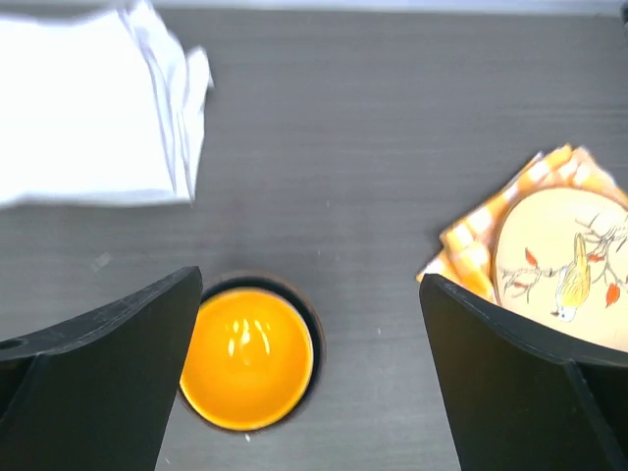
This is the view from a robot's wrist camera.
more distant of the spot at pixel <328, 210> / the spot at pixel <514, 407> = The spot at pixel <328, 210>.
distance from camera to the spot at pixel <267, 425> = 13 inches.
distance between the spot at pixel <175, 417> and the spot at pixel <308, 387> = 6 inches.
